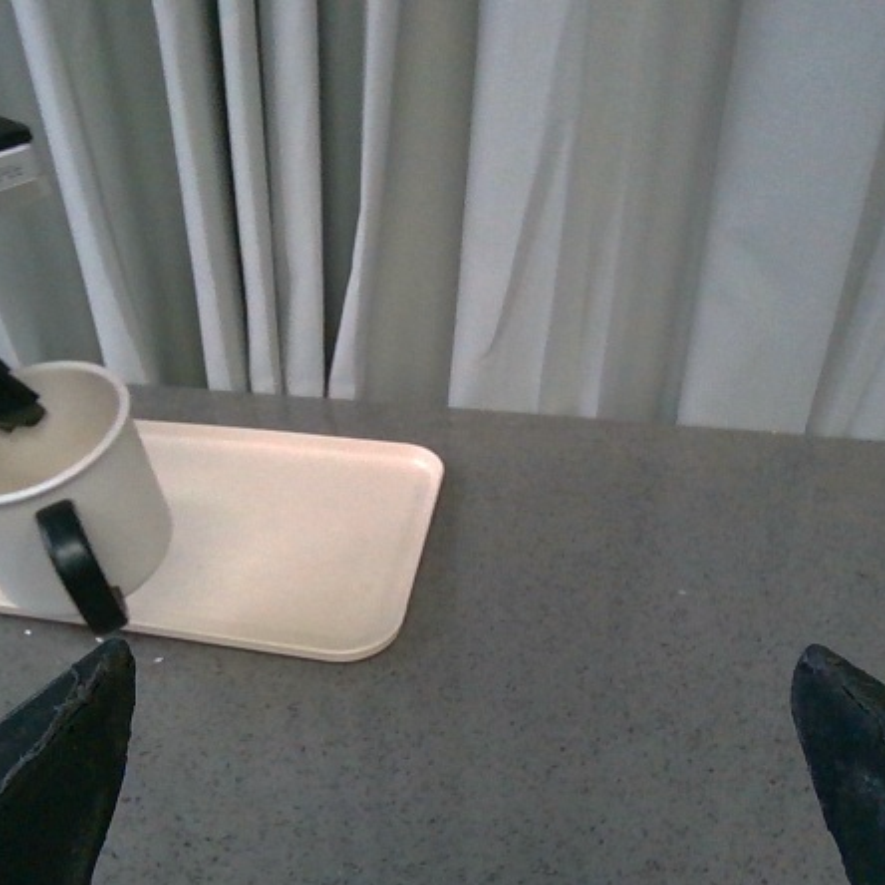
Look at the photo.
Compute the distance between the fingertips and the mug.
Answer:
About 315 mm
